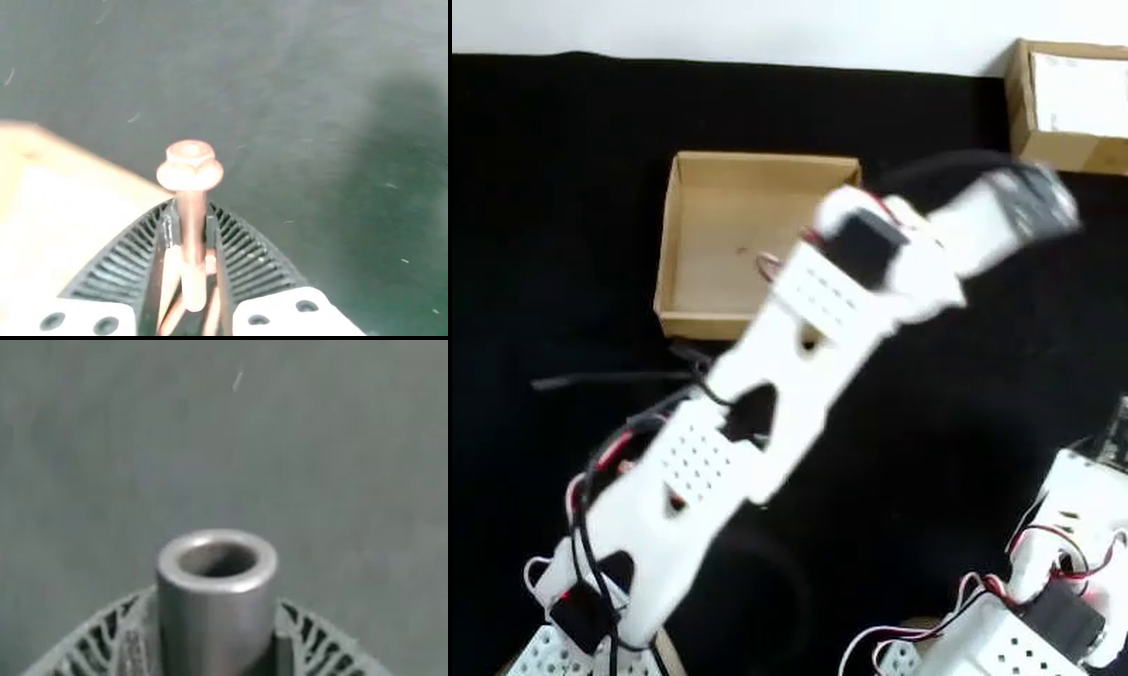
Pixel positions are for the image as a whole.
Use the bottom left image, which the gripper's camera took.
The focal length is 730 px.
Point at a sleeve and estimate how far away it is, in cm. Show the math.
Location: (214, 673)
Opposite edges: (161, 648), (270, 648)
Span in the image = 270 - 161 = 109 px
Physical span: about 1.8 cm
Distance = focal length * physical span / span in the image = 730 * 1.8 / 109 = 12.1 cm
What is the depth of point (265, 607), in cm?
11.9
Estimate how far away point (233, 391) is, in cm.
23.7
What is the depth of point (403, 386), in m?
0.255
